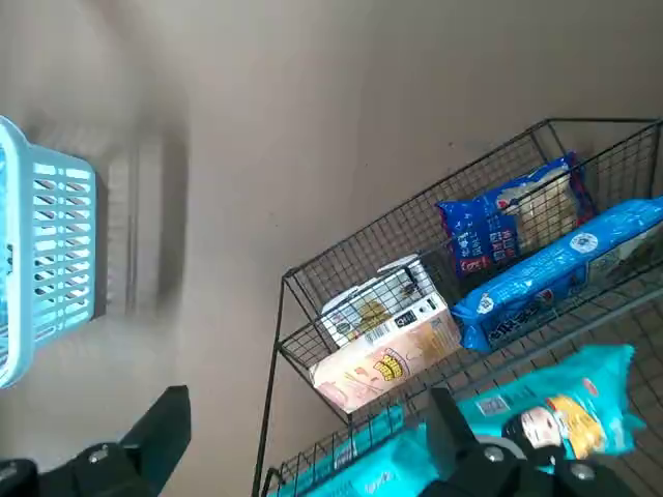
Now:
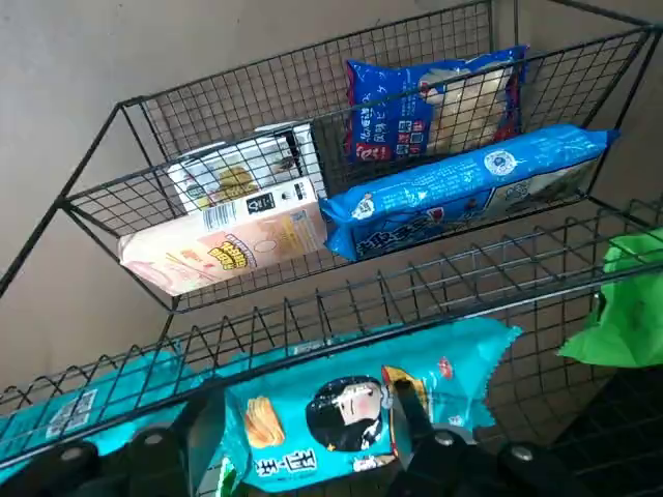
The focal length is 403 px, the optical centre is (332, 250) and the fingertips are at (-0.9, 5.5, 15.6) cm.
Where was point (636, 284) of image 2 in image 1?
out of view
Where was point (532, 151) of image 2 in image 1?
[609, 227]
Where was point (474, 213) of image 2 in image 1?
[580, 287]
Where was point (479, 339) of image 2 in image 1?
[604, 358]
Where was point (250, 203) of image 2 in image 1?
[397, 321]
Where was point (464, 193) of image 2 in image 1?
[563, 272]
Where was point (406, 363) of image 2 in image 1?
[561, 392]
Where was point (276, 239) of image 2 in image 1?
[422, 346]
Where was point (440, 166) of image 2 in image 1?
[536, 258]
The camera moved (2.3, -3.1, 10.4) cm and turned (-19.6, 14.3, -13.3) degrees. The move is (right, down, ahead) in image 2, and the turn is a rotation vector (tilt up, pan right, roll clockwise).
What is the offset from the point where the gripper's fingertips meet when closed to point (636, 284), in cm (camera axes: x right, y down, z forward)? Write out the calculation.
In image 1: out of view, so can't triangulate
Depth by eye ≈ 13.7 cm
Right of the camera ≈ 10.5 cm
Down from the camera ≈ 1.2 cm
Offset = (right, down, depth) - fingertips = (10.5, 1.2, 13.7) - (-0.9, 5.5, 15.6) = (11.4, -4.3, -1.9) cm
Is that point where the fingertips would close? no
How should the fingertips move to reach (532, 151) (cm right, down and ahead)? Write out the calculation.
In image 1: (609, 227)
Lens distortion: small
With the camera's turn undone = (609, 227) rotated by (19.6, -14.3, 13.3) degrees = (503, 144)
Shift in x = 503 - 532 = -29 px
Pixels from centre = 503 - 332 = 171 px
Depth = (focal length · move right - pixels from centre · move ahead) / shift = (403 · 2.3 - 171 · 10.4) / (-29) = (926.9 - 1778.4) / (-29) = -851.5 / (-29) = 29.4 cm
Right of the camera = (x - centre x) · depth / focal length = (532 - 332) · 29.4 / 403 = 14.6 cm
Down from the camera = (y - centre y) · depth / focal length = (151 - 250) · 29.4 / 403 = -7.2 cm
Offset = (right, down, depth) - fingertips = (14.6, -7.2, 29.4) - (-0.9, 5.5, 15.6) = (15.5, -12.7, 13.8) cm
Is that point where the fingertips would close? no
